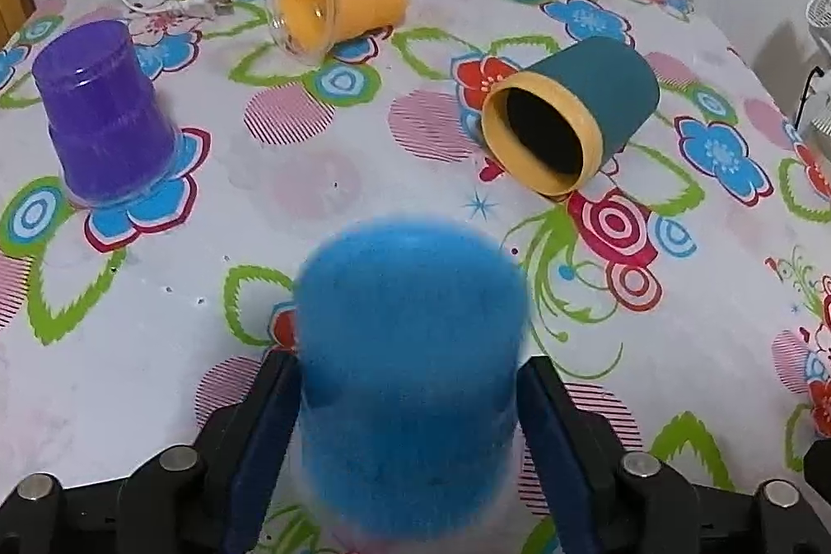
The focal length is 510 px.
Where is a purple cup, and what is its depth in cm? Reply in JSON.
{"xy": [104, 118], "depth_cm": 20.6}
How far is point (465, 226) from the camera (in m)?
0.246
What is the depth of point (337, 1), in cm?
28.2
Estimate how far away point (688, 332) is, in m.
0.216
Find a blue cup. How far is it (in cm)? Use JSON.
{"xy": [410, 382], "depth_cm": 9.5}
